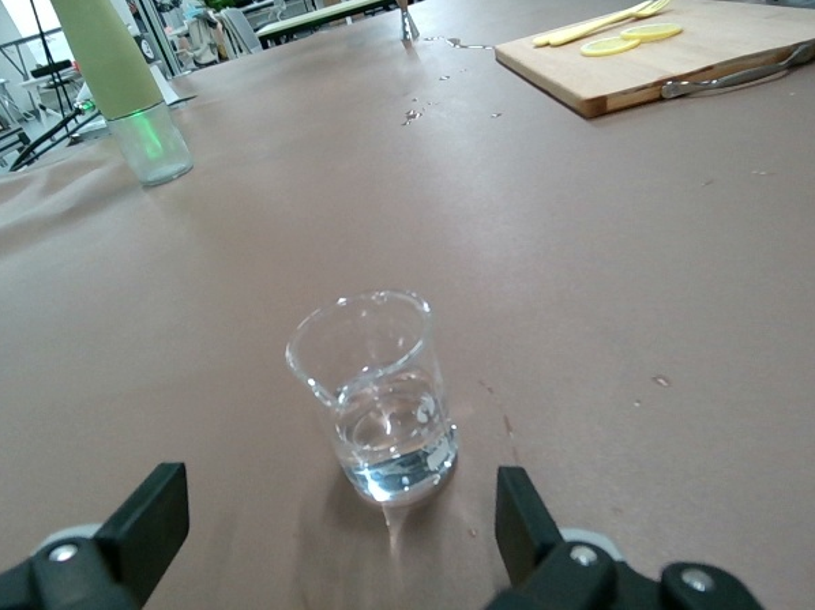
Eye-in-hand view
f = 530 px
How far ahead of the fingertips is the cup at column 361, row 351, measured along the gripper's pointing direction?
Still 9.2 cm.
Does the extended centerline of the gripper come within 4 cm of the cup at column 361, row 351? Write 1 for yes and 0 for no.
1
